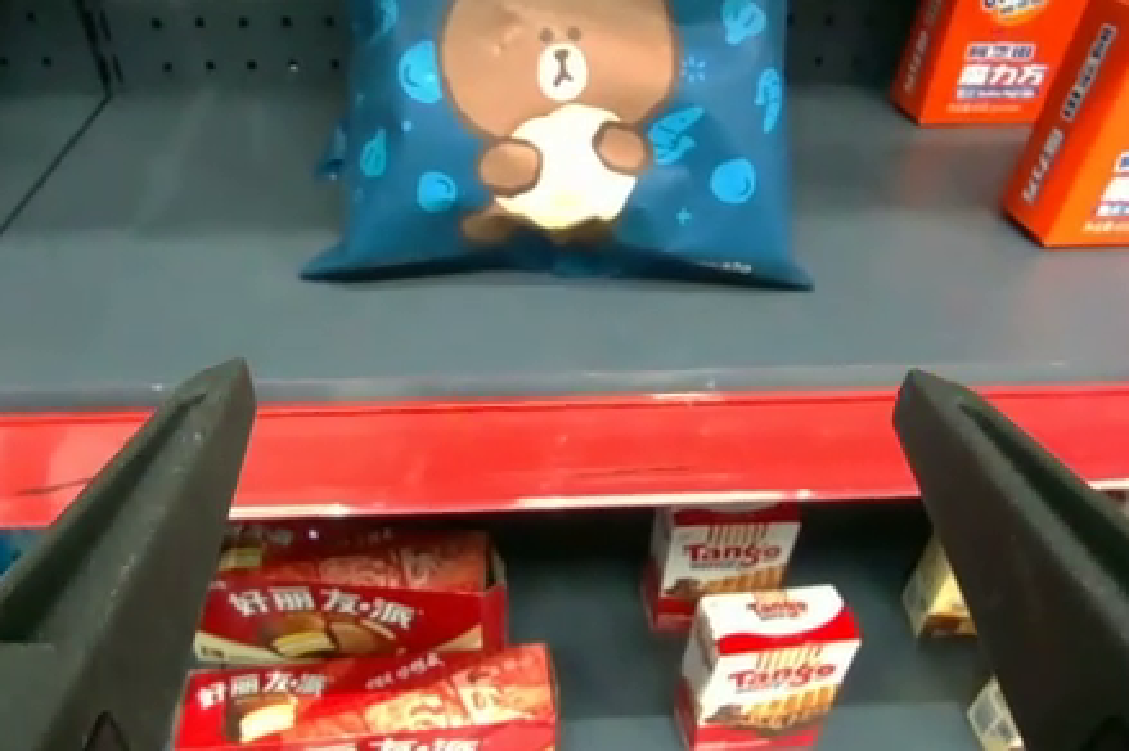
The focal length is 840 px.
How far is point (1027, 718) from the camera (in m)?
0.092
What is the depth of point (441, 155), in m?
0.303
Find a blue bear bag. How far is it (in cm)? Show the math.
Position in the image: (561, 142)
Edges: (346, 111), (783, 120)
Size in pixels = √((783 - 346)² + (120 - 111)²) = 437 px
Real size ≈ 17.1 cm
Distance from the camera = focal length × real size / size in pixels = 840 × 17.1 / 437 = 32.9 cm
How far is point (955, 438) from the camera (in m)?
0.108
